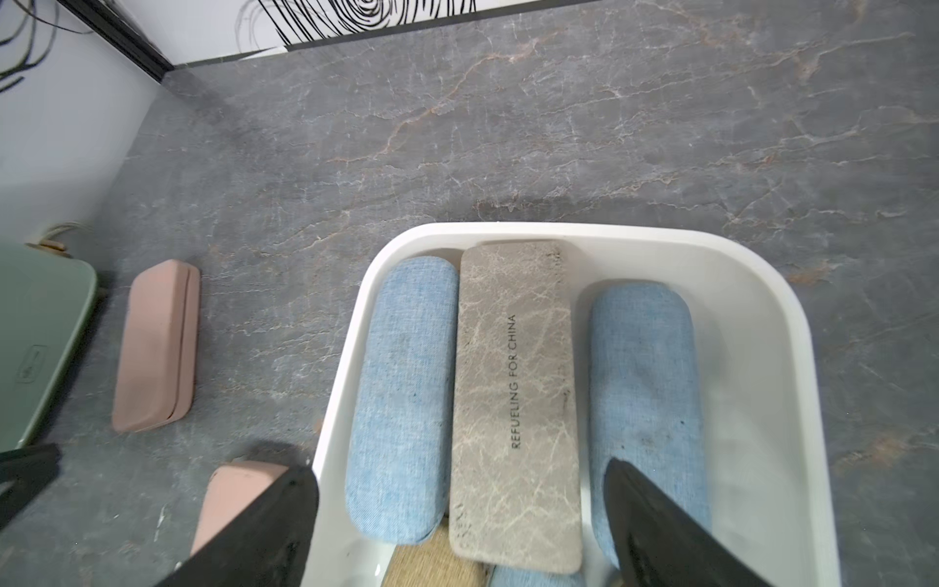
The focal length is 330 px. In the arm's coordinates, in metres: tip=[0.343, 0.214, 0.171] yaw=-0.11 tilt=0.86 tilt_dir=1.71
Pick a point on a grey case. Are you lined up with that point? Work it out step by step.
Grey case: pixel (516, 401)
Going straight down, the gripper lands at: (507, 456)
Offset right in the image ≈ 0.005 m
Offset up in the image ≈ 0.026 m
Image right, in the arm's axes = (cos(yaw), sin(yaw)) = (cos(-0.11), sin(-0.11)) = (0.994, -0.110)
Image up, in the arm's axes = (-sin(yaw), cos(yaw)) = (0.110, 0.994)
Move = offset right · image right + offset up · image up = 0.005 · (0.994, -0.110) + 0.026 · (0.110, 0.994) = (0.008, 0.025) m
New position = tip + move = (0.343, 0.214) + (0.008, 0.025) = (0.351, 0.239) m
Length of the move = √(0.008² + 0.025²) = 0.026 m
Lined up (within 0.02 m)? 0.026 ≥ 0.02, so no
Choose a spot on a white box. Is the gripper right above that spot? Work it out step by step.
White box: pixel (761, 315)
Going straight down, the gripper lands at: (507, 456)
Offset right in the image ≈ 0.130 m
Offset up in the image ≈ 0.064 m
Image right, in the arm's axes = (cos(yaw), sin(yaw)) = (cos(-0.11), sin(-0.11)) = (0.994, -0.110)
Image up, in the arm's axes = (-sin(yaw), cos(yaw)) = (0.110, 0.994)
Move = offset right · image right + offset up · image up = 0.130 · (0.994, -0.110) + 0.064 · (0.110, 0.994) = (0.136, 0.049) m
New position = tip + move = (0.343, 0.214) + (0.136, 0.049) = (0.479, 0.263) m
Length of the move = √(0.136² + 0.049²) = 0.145 m
Lined up (within 0.02 m)? 0.145 ≥ 0.02, so no
